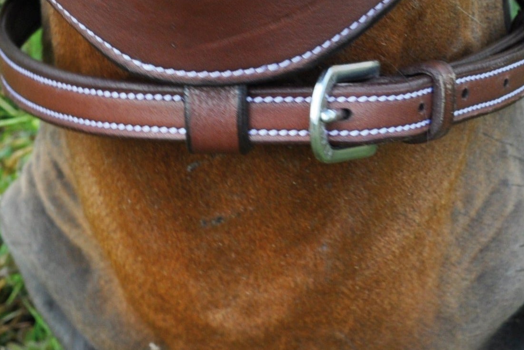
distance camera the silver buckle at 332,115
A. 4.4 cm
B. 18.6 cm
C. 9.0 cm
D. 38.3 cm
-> D. 38.3 cm
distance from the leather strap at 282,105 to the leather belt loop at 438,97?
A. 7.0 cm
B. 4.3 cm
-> B. 4.3 cm
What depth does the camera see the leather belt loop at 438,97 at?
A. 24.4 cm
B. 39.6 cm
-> B. 39.6 cm
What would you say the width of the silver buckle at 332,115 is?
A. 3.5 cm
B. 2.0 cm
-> B. 2.0 cm
